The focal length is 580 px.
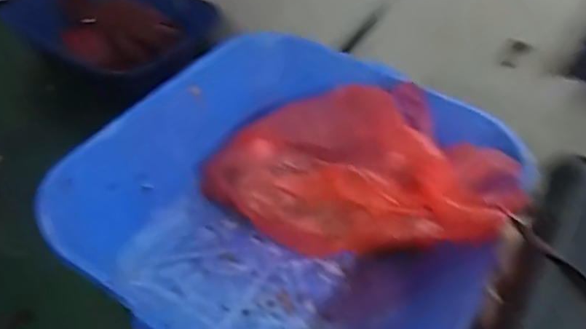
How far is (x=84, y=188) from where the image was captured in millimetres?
758

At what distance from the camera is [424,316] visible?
769 mm

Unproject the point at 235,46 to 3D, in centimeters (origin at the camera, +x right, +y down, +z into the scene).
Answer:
(-9.5, -19.4, 94.4)

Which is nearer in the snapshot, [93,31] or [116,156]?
[116,156]

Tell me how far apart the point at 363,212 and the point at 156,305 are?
1.020 ft

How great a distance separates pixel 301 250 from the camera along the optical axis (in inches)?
34.21

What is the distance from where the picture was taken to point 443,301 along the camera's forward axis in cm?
77.3

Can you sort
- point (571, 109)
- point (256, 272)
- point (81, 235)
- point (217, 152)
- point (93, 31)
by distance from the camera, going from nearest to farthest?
point (81, 235) < point (256, 272) < point (217, 152) < point (571, 109) < point (93, 31)

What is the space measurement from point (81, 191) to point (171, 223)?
0.570 ft

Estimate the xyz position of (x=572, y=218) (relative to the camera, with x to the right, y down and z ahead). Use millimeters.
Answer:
(301, 59, 656)

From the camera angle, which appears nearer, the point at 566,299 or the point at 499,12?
the point at 566,299

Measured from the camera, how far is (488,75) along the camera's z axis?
148.2 centimetres

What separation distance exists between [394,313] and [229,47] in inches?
18.99

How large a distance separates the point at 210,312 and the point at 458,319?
32.0 cm

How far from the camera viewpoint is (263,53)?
955 millimetres

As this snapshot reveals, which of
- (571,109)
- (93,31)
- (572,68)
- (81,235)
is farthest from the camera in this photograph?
(93,31)

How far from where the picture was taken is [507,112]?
1.536m

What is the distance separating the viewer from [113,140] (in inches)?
31.24

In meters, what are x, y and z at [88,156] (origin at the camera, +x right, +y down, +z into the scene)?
(-0.273, -0.011, 0.754)

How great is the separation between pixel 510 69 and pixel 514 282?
3.166ft

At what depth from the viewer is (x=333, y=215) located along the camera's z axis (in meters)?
0.828

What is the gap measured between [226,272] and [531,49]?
3.246 ft

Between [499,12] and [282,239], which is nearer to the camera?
[282,239]
